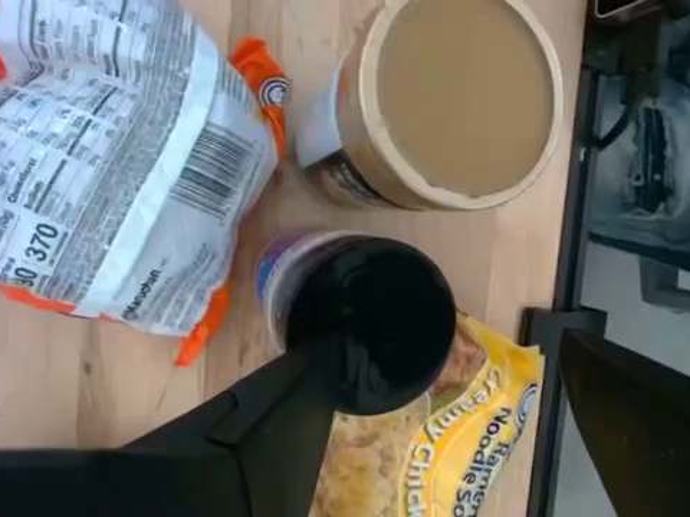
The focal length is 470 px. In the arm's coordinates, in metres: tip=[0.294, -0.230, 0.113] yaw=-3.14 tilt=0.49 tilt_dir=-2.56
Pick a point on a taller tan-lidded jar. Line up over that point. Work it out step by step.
Taller tan-lidded jar: pixel (430, 127)
Where the gripper would land: (428, 337)
Gap right in the picture ≈ -0.004 m
Gap up in the picture ≈ 0.050 m
Picture right, in the arm's axes = (cos(yaw), sin(yaw)) = (cos(-3.14), sin(-3.14)) = (-1.000, -0.002)
Picture up, in the arm's axes = (-sin(yaw), cos(yaw)) = (0.002, -1.000)
Move = gap right * picture right + gap up * picture up = -0.004 * (-1.000, -0.002) + 0.050 * (0.002, -1.000) = (0.004, -0.050) m
Target = tip + move = (0.294, -0.230) + (0.004, -0.050) = (0.298, -0.280) m
Length of the move = sqrt(0.004^2 + (-0.050)^2) = 0.050 m
Lined up before moving (within 0.02 m)? 0.050 >= 0.02, so no
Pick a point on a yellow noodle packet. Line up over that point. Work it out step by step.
Yellow noodle packet: pixel (456, 443)
Where the gripper would land: (428, 337)
Gap right in the picture ≈ 0.044 m
Gap up in the picture ≈ -0.064 m
Picture right, in the arm's axes = (cos(yaw), sin(yaw)) = (cos(-3.14), sin(-3.14)) = (-1.000, -0.002)
Picture up, in the arm's axes = (-sin(yaw), cos(yaw)) = (0.002, -1.000)
Move = gap right * picture right + gap up * picture up = 0.044 * (-1.000, -0.002) + (-0.064) * (0.002, -1.000) = (-0.044, 0.064) m
Target = tip + move = (0.294, -0.230) + (-0.044, 0.064) = (0.250, -0.166) m
Length of the move = sqrt((-0.044)^2 + 0.064^2) = 0.078 m
Lined up before moving (within 0.02 m)? 0.078 >= 0.02, so no
